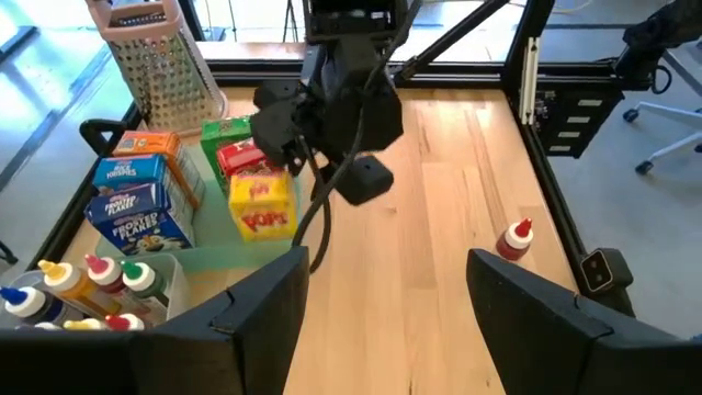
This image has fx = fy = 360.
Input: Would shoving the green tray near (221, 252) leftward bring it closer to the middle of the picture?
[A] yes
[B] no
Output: [B] no
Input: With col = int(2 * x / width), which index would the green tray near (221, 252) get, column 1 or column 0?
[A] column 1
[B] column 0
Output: [B] column 0
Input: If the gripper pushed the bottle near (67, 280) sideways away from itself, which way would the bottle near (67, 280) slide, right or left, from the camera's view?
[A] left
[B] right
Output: [A] left
